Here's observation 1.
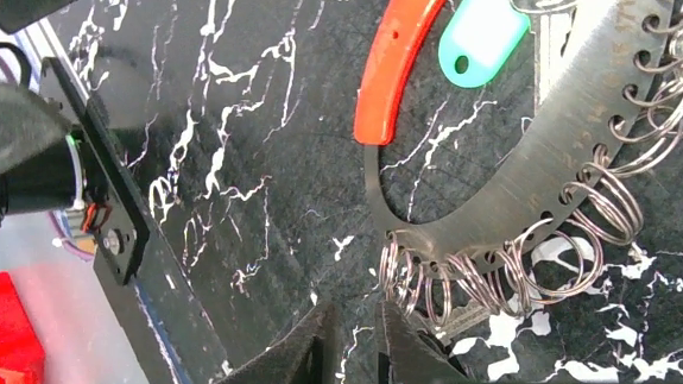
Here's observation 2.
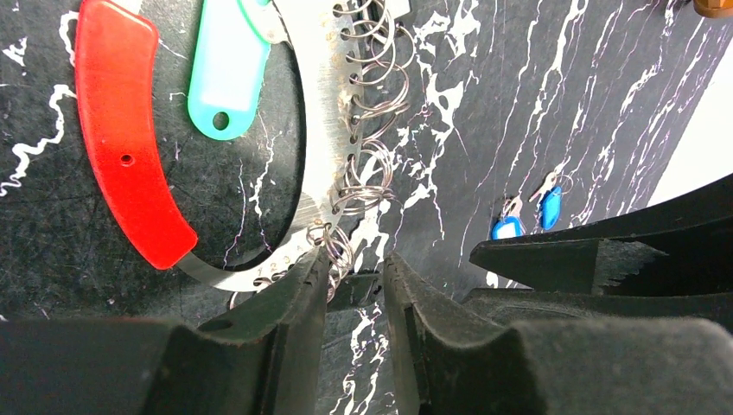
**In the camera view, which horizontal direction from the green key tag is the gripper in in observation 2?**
right

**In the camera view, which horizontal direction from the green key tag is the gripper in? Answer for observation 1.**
left

